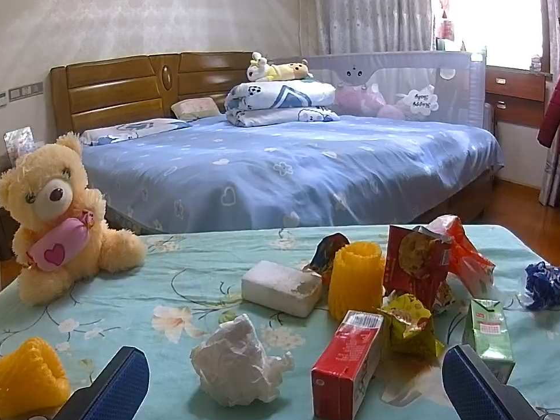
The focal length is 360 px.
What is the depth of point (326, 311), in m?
0.395
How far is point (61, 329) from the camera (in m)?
0.363
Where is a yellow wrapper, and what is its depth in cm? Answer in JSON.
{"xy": [411, 321], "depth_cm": 30.5}
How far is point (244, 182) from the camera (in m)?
0.661
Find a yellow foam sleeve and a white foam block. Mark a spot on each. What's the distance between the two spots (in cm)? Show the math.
Yellow foam sleeve: at (357, 274), depth: about 35.1 cm
White foam block: at (270, 285), depth: about 39.5 cm
Gap across the image: about 8.9 cm
Depth gap = 39.5 - 35.1 = 4.4 cm
Distance = sqrt(gap across the image^2 + depth gap^2) = sqrt(8.9^2 + 4.4^2) = 9.9 cm
